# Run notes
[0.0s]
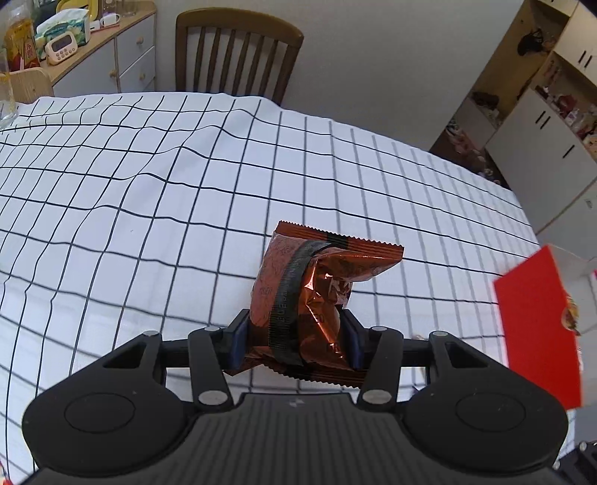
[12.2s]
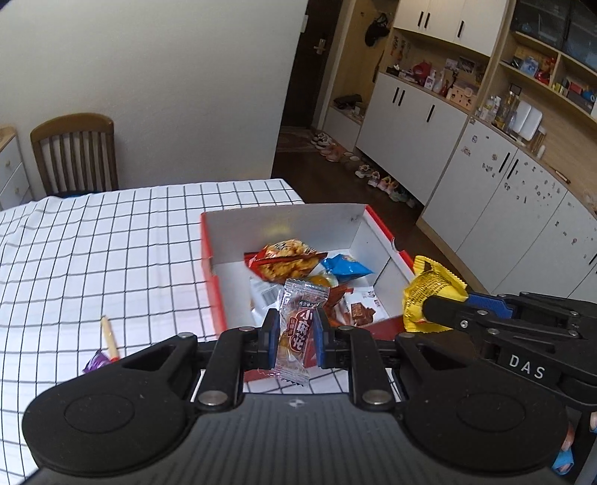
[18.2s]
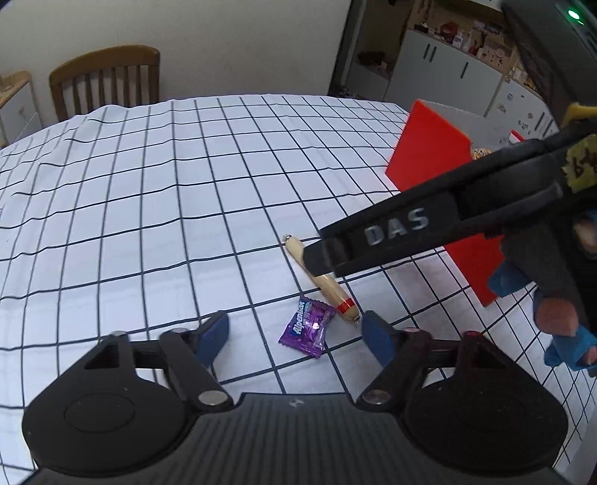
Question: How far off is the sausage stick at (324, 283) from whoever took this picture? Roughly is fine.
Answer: 0.21 m or so.

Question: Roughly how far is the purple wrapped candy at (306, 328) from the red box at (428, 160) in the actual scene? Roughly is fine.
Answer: It's about 0.22 m.

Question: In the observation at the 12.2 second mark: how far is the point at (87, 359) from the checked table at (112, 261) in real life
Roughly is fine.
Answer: My estimate is 0.18 m.

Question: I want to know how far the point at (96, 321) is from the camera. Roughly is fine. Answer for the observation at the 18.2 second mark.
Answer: The point at (96, 321) sits about 0.16 m away.

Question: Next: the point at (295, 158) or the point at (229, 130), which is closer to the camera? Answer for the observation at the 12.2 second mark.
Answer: The nearer one is the point at (229, 130).

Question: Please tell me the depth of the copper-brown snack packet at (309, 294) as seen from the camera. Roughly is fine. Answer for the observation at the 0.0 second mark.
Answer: Maybe 0.12 m.

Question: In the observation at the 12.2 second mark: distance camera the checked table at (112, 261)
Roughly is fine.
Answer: Roughly 0.40 m.

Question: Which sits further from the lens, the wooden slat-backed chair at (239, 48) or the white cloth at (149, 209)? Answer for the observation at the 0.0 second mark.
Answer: The more distant is the wooden slat-backed chair.

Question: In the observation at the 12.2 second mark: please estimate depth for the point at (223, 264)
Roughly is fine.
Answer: The camera is 0.44 m from the point at (223, 264).

